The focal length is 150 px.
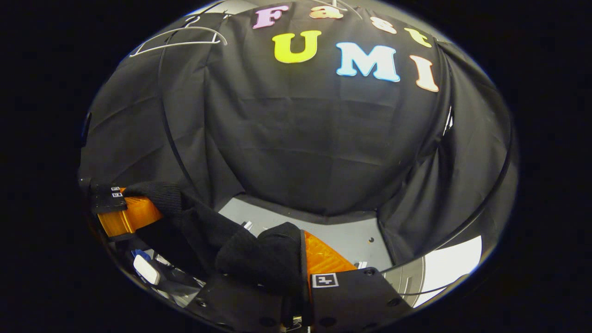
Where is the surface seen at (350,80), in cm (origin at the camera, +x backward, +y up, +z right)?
(-57.6, 50.1, 26.4)

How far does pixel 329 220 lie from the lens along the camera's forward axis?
0.948m

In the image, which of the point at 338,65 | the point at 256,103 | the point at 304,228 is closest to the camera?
the point at 338,65

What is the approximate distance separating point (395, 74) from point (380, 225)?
1066 mm

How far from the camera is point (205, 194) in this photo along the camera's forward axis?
921 millimetres

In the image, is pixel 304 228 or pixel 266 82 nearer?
pixel 266 82

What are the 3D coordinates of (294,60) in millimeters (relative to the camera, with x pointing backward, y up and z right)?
(-580, 656, -17)

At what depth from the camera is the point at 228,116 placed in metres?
0.782

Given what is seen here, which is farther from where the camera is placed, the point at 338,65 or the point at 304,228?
the point at 304,228

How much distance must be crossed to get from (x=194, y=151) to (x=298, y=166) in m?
0.690

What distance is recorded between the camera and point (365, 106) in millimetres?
621

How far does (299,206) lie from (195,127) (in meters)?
0.948

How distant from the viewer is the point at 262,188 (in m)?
1.011

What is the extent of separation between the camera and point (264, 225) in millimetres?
937

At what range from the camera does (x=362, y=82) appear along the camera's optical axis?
0.565m

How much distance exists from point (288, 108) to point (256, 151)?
34.9 centimetres

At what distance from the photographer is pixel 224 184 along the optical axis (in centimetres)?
102.3

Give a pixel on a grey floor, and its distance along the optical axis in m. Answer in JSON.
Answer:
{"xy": [351, 238], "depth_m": 0.811}
